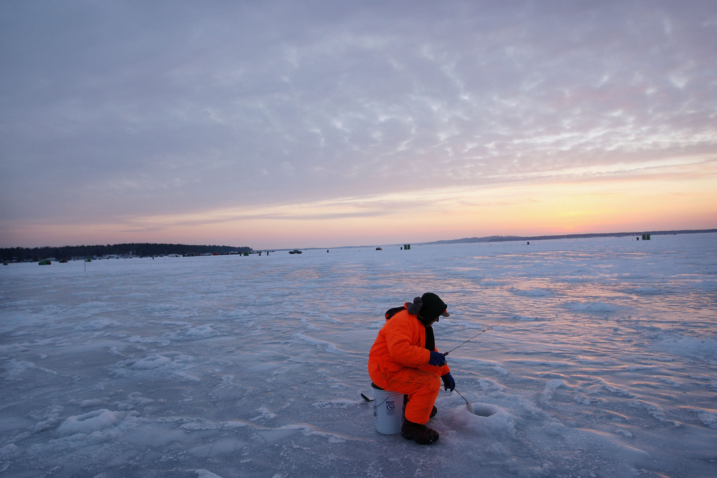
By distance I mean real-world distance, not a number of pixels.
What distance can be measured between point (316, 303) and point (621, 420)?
772 centimetres

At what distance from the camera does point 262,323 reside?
305 inches

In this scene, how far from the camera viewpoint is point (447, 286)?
12.3m

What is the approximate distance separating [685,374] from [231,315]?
7834mm

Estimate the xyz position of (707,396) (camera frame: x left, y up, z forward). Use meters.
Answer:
(-3.20, -1.45, 3.51)

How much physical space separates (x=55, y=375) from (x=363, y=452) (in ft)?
14.1

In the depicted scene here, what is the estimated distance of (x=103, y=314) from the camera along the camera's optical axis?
9.45 metres

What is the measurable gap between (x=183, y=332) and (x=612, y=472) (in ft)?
22.1

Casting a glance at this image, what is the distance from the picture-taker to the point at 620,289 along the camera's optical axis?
395 inches

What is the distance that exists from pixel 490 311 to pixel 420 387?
5.58 m

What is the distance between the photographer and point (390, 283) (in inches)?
549

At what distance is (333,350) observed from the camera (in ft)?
18.2

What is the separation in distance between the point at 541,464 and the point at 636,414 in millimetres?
1301

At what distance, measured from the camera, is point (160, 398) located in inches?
156

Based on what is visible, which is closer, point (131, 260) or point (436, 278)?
point (436, 278)

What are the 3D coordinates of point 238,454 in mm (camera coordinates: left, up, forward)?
(877, -1584, 2806)

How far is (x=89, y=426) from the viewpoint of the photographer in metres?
3.31

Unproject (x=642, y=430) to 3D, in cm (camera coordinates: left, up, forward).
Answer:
(-218, -147, 293)

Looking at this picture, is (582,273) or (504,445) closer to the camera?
(504,445)

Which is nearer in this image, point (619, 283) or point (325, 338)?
point (325, 338)

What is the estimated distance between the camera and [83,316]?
9168 mm

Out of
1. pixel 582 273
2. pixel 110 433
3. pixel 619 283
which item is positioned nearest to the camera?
pixel 110 433

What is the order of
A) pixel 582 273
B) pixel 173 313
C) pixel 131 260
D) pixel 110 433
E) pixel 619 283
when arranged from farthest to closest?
1. pixel 131 260
2. pixel 582 273
3. pixel 619 283
4. pixel 173 313
5. pixel 110 433
